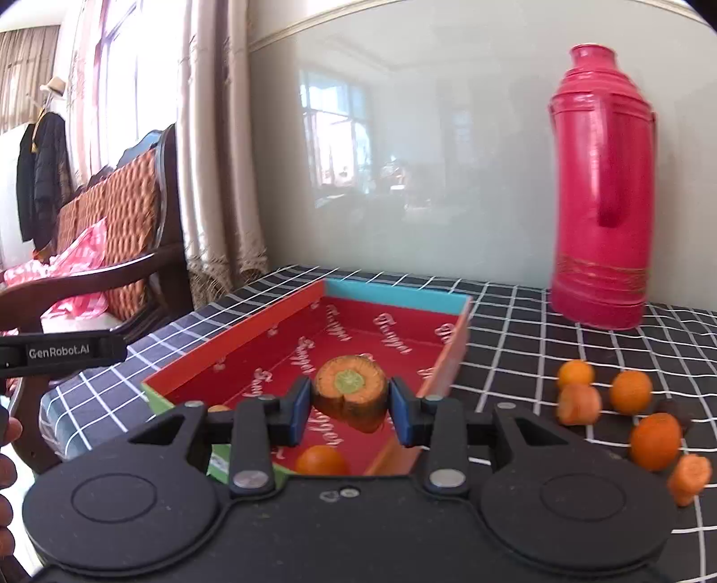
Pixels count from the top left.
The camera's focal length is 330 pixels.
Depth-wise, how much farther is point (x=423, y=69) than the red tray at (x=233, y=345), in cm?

18.7 centimeters

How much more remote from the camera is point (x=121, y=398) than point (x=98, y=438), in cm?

5.6 centimeters

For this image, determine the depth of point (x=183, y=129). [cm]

55.6 centimeters

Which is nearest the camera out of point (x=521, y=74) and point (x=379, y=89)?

point (x=521, y=74)

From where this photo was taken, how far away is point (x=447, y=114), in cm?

46.2 centimeters

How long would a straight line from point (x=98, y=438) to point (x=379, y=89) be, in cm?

63.0 centimeters

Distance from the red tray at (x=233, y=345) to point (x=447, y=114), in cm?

47.0 centimeters

